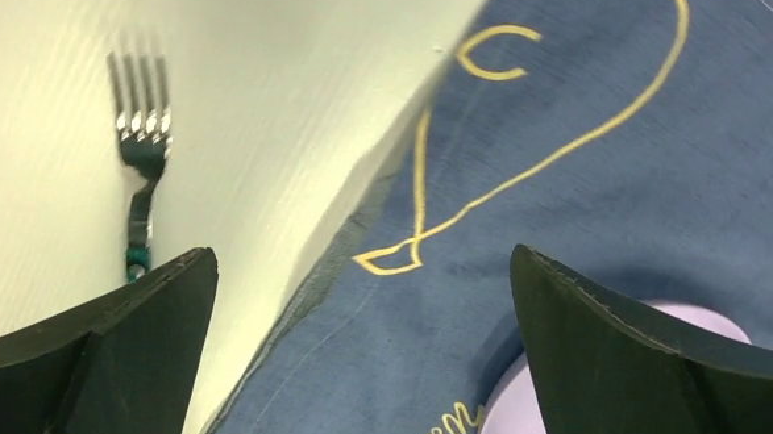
**Question:** As a diptych made by cutting this image in two, which panel omits the part of the blue cloth placemat @ column 595, row 132, left or right?
**Answer:** left

**Question:** Would rotating the camera to the right push the blue cloth placemat @ column 595, row 132 further from the centre of view?
**Answer:** no

